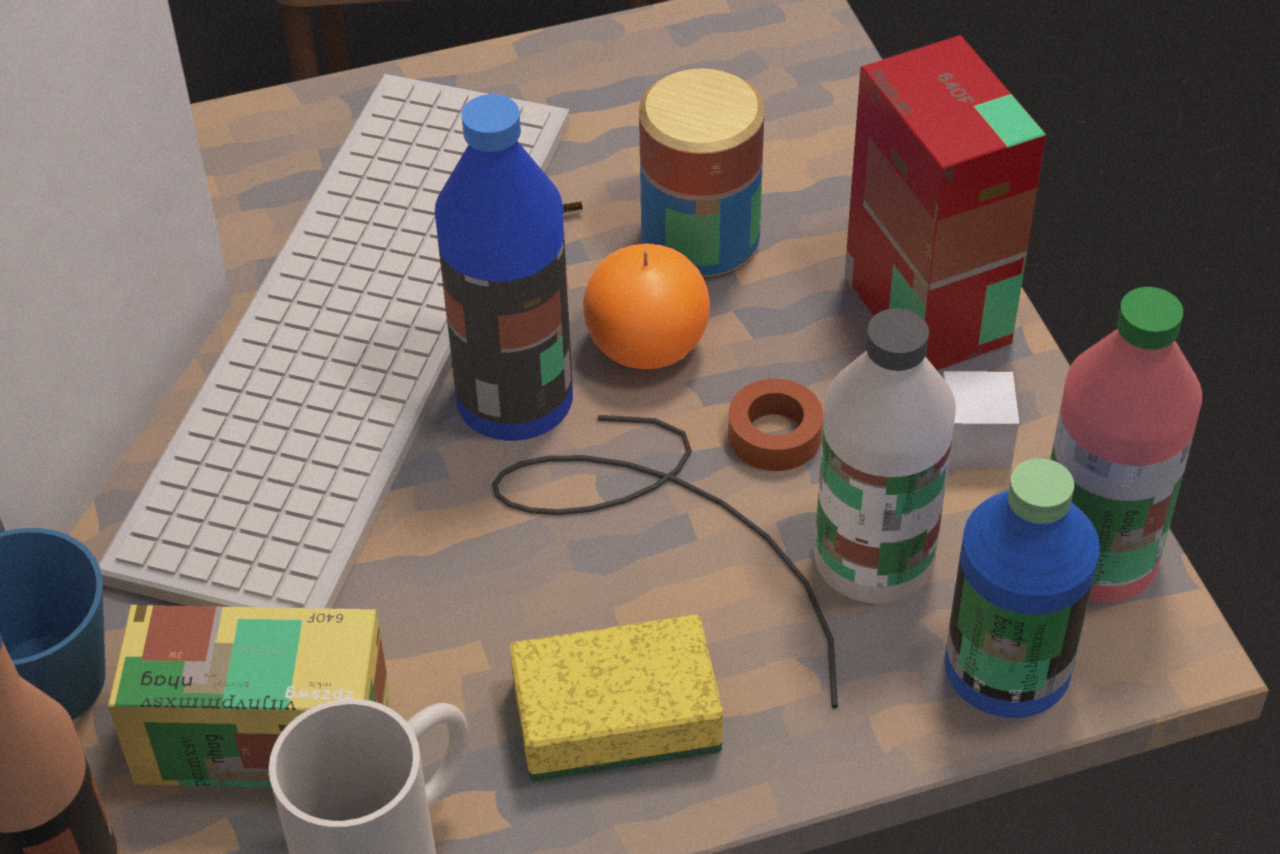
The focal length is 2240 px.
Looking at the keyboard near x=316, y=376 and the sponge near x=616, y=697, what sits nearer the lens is the sponge.
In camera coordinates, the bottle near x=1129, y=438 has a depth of 1.1 m.
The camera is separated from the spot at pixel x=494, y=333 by 1.2 m.
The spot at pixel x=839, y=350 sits 1.3 m from the camera.
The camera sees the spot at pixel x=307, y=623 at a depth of 1.1 m.
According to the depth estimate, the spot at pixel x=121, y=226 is 1.2 m from the camera.
